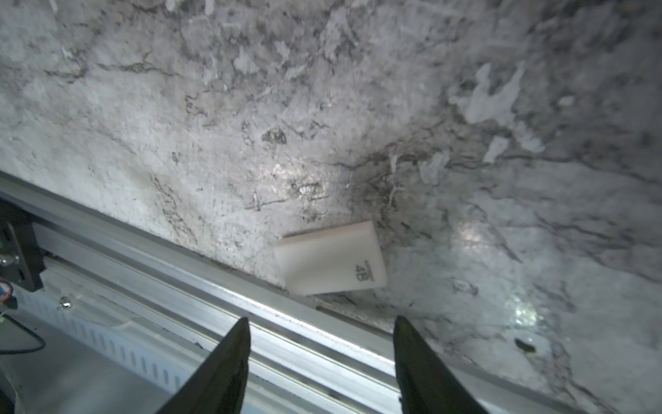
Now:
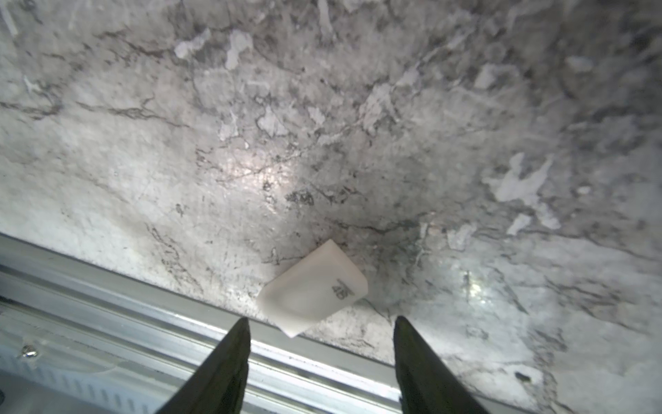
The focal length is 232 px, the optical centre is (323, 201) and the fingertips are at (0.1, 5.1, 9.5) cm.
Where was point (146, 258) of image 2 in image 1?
[150, 208]
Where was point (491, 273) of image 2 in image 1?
[472, 210]
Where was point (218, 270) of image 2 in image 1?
[209, 219]
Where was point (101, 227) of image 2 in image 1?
[117, 180]
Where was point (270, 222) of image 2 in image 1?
[249, 164]
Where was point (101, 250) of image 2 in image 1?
[117, 203]
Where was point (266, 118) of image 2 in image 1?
[240, 57]
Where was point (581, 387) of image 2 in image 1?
[602, 363]
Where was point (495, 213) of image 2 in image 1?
[468, 138]
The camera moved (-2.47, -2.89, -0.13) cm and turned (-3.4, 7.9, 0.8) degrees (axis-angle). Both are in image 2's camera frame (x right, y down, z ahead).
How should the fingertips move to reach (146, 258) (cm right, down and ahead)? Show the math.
Match in image 1: (150, 208)
Lens distortion: small
Corrected for the turn = (150, 208) rotated by (3.4, -7.9, -0.8) degrees = (94, 197)
Parallax in y = 197 - 258 = -61 px
Pixels from centre = 197 - 201 = -4 px
Depth = (focal length * move down - pixels from centre * move ahead) / parallax = (232 * (-2.89) - (-4) * (-0.13)) / (-61) = (-670.48 - 0.52) / (-61) = -671 / (-61) = 11.0 cm
Right of the camera ≈ -8.4 cm
Down from the camera ≈ 2.5 cm
Offset = (right, down, depth) - fingertips = (-8.4, 2.5, 11.0) - (0.1, 5.1, 9.5) = (-8.5, -2.6, 1.5) cm
Between the fingers? no
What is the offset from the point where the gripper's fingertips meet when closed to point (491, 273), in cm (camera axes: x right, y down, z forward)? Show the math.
Match in image 1: (472, 210)
Lens distortion: small
Corrected for the turn = (472, 210) rotated by (3.4, -7.9, -0.8) degrees = (430, 194)
Parallax in y = 194 - 273 = -79 px
Pixels from centre = 194 - 201 = -7 px
Depth = (focal length * move down - pixels from centre * move ahead) / parallax = (232 * (-2.89) - (-7) * (-0.13)) / (-79) = (-670.48 - 0.91) / (-79) = -671.39 / (-79) = 8.5 cm
Right of the camera = (x - centre x) * depth / focal length = (491 - 323) * 8.5 / 232 = 6.2 cm
Down from the camera = (y - centre y) * depth / focal length = (273 - 201) * 8.5 / 232 = 2.6 cm
Offset = (right, down, depth) - fingertips = (6.2, 2.6, 8.5) - (0.1, 5.1, 9.5) = (6.1, -2.5, -1.0) cm
Between the fingers? no
